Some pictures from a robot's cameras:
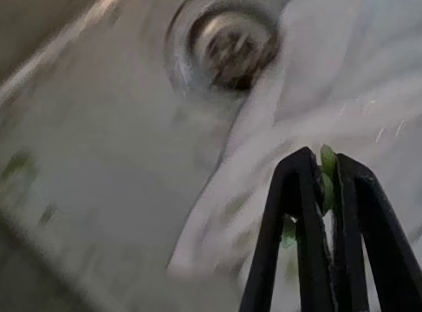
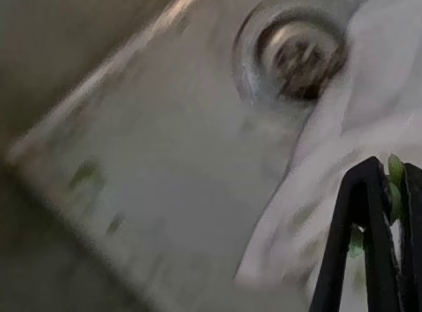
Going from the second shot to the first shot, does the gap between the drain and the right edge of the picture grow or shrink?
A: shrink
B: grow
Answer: B: grow
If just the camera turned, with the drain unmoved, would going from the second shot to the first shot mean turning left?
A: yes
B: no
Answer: B: no
